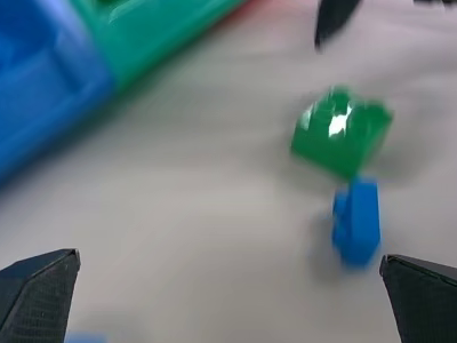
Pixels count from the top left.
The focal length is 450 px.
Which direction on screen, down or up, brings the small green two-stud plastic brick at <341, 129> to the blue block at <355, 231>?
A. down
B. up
A
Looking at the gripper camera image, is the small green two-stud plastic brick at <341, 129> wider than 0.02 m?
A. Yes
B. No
A
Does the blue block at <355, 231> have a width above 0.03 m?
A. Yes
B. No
B
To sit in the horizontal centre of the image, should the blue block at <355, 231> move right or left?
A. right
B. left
B
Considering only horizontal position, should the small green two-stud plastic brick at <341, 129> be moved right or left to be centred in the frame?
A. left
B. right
A
